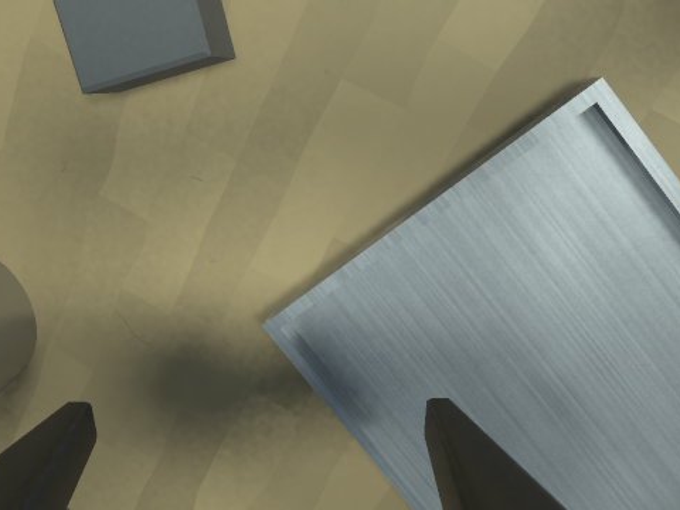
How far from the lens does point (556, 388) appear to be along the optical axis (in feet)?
0.54

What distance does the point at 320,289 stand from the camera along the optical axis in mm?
162

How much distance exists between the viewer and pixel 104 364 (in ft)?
0.64

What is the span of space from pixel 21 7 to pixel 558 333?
17.8 cm

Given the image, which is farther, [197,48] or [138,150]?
[138,150]

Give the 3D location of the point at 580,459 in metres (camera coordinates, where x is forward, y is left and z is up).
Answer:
(0.170, -0.067, -0.058)

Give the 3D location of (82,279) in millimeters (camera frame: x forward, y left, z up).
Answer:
(188, 85, -8)

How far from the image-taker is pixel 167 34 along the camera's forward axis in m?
0.14

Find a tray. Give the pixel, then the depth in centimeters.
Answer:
(548, 323), 16.1 centimeters

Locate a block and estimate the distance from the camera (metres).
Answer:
(142, 40), 0.142 metres

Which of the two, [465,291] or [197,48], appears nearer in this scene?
[197,48]

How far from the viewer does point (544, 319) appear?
6.34 inches

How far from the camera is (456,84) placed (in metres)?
0.15

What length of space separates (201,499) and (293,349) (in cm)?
7.8

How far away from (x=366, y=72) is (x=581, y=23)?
0.05 meters

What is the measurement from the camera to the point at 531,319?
0.16 m

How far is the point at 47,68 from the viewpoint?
0.17 metres
